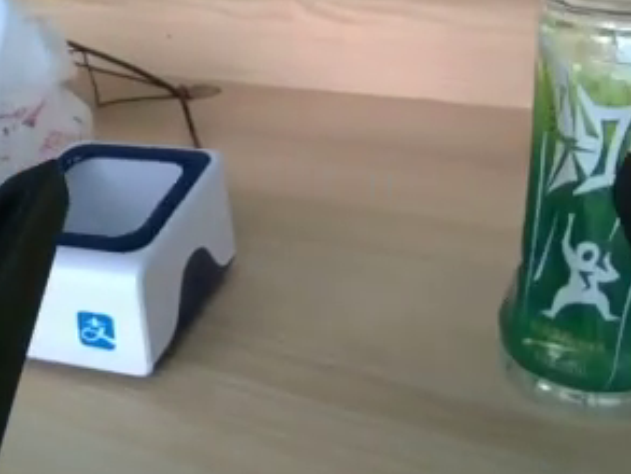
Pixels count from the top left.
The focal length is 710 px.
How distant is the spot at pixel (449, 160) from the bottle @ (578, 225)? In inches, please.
~10.2in
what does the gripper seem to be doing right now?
it seems to be hovering over a table with its jaws open, not holding anything yet.
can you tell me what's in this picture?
a wooden surface with a white and dark blue box-shaped device on the left, a green glass container with white designs on the right, and some translucent plastic and a thin dark wiry thing at the back left.
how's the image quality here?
it's evenly lit but a bit soft and low-res, so fine details are blurry.
